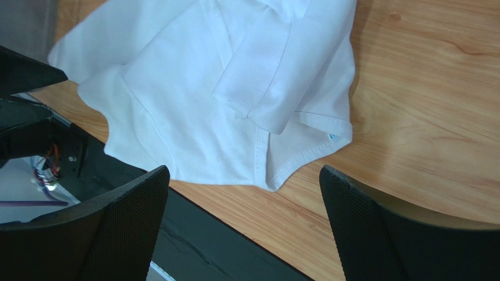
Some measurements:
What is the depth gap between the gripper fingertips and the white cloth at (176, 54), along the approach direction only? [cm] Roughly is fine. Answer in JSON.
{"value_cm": 20}
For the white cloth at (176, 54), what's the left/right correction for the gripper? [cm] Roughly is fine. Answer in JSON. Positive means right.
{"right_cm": -9}
